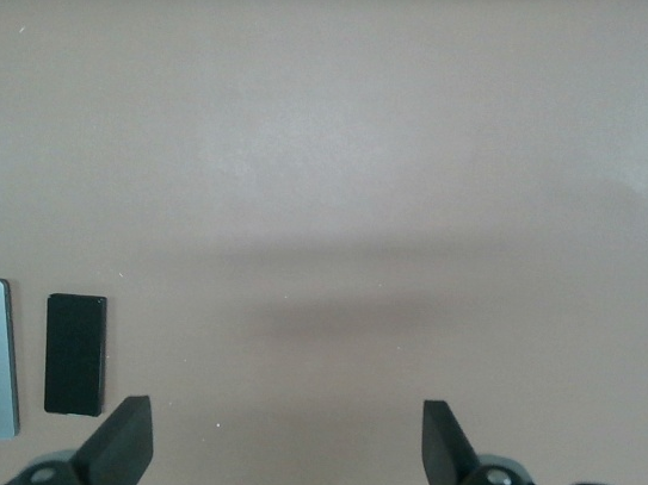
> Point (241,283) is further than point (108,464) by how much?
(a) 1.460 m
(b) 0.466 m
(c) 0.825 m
(b) 0.466 m
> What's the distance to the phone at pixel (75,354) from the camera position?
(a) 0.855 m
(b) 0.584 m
(b) 0.584 m
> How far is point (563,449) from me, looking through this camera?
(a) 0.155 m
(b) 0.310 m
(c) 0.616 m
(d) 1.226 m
(c) 0.616 m
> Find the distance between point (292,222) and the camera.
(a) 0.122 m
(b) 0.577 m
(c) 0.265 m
(b) 0.577 m
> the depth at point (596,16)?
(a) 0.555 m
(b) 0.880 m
(a) 0.555 m
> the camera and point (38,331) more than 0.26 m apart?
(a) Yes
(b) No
(a) Yes
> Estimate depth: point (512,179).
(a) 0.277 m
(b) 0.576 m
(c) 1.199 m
(b) 0.576 m
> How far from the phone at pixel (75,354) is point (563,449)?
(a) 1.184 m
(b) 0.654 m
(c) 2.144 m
(b) 0.654 m
